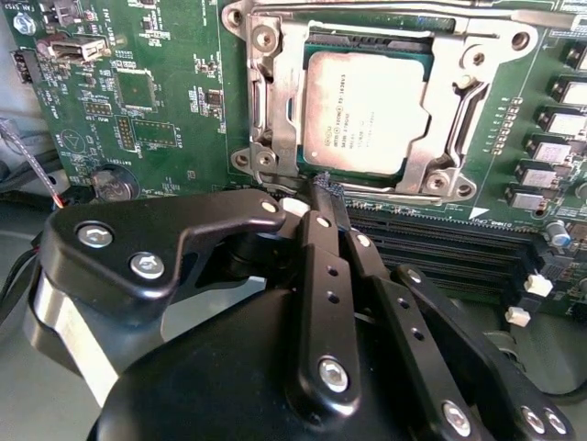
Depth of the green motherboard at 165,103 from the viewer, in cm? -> 15.1 cm
